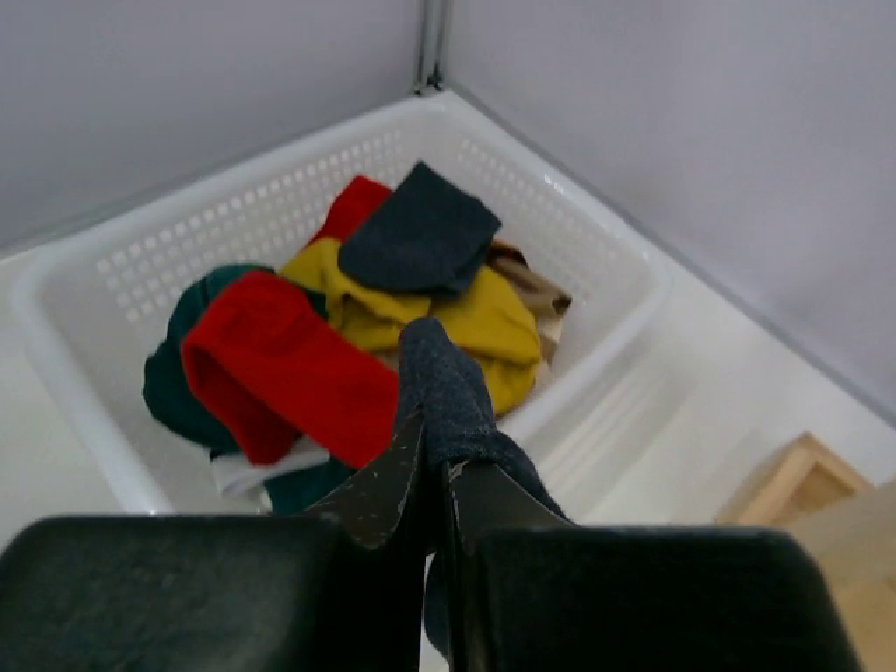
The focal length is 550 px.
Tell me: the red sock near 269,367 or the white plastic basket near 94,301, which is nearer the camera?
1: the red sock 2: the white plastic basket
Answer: 1: the red sock
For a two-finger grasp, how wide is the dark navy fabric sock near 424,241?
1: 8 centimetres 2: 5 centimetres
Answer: 1: 8 centimetres
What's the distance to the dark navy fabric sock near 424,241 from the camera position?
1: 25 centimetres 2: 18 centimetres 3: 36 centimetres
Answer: 3: 36 centimetres
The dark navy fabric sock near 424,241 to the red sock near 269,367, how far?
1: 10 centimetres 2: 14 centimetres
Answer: 2: 14 centimetres
